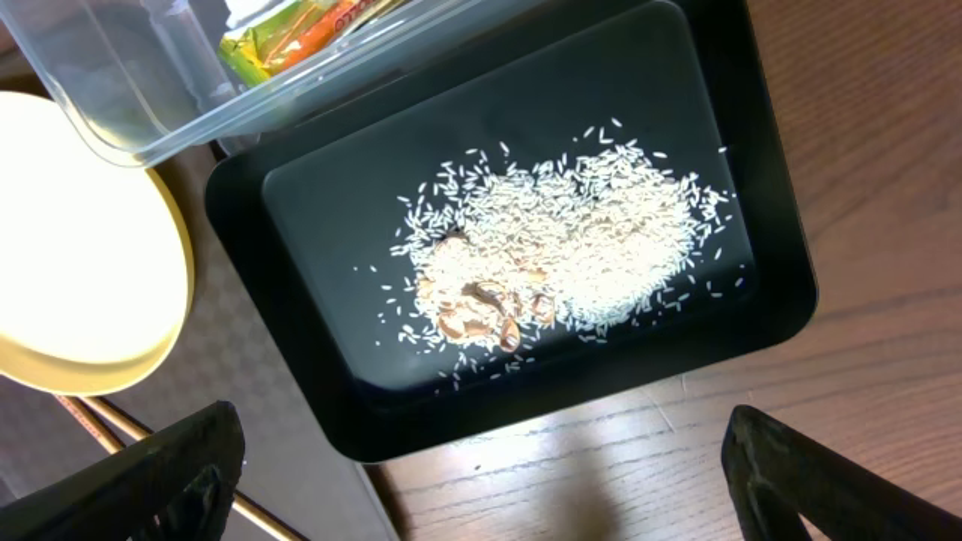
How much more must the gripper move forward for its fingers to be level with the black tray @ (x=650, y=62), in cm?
19.4 centimetres
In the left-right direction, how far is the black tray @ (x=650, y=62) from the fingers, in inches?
Right: 3.4 inches
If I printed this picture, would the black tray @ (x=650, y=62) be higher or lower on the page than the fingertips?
Higher
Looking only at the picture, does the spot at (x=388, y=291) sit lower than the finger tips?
No
